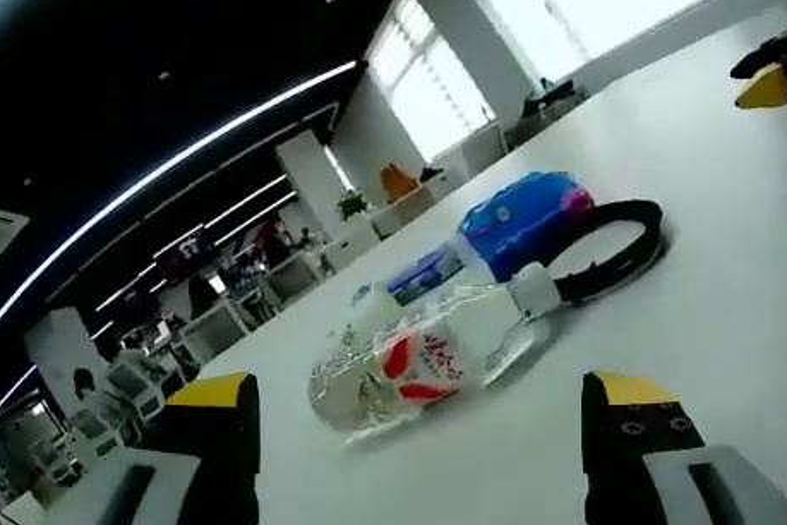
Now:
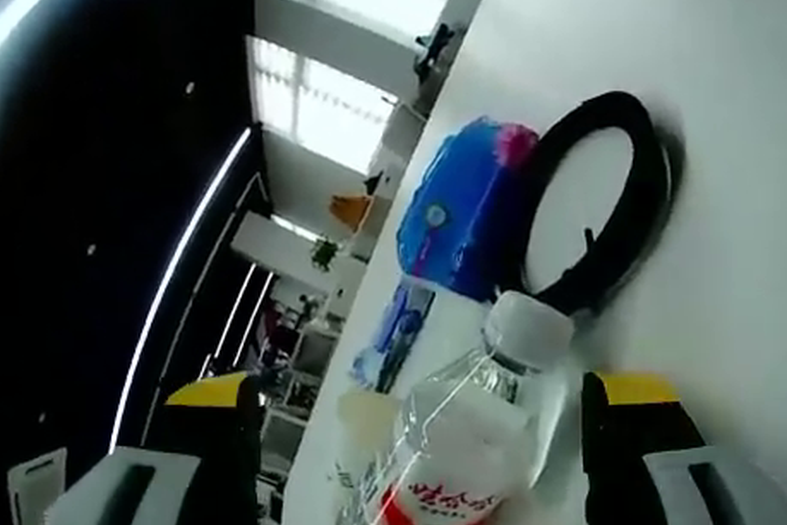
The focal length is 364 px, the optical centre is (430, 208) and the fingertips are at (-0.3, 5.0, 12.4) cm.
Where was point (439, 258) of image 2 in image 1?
[488, 241]
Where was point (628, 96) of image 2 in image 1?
[658, 208]
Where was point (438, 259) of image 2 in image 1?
[487, 241]
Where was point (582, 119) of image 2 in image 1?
[626, 208]
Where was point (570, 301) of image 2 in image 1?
[564, 292]
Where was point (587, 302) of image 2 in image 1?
[572, 298]
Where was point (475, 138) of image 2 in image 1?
[555, 183]
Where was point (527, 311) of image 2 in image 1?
[542, 276]
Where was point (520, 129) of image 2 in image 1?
[586, 194]
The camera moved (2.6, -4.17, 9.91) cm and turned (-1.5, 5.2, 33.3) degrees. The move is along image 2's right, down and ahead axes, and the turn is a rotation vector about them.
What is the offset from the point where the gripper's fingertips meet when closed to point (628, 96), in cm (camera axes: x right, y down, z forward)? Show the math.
Same point in image 1: (658, 208)
Lens distortion: too large to triangulate
Depth ≈ 16.1 cm
Right of the camera ≈ 10.2 cm
Down from the camera ≈ -5.8 cm
From the fingertips = (right, down, depth) - fingertips = (10.2, -5.8, 16.1) - (-0.3, 5.0, 12.4) = (10.5, -10.8, 3.7) cm
If I closed now, would that point be between the fingertips? no
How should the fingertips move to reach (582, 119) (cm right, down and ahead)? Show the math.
Same point in image 1: (626, 208)
Lens distortion: too large to triangulate
Depth ≈ 21.0 cm
Right of the camera ≈ 9.5 cm
Down from the camera ≈ -5.6 cm
From the fingertips = (right, down, depth) - fingertips = (9.5, -5.6, 21.0) - (-0.3, 5.0, 12.4) = (9.8, -10.6, 8.6) cm
If I closed now, would that point be between the fingertips? no
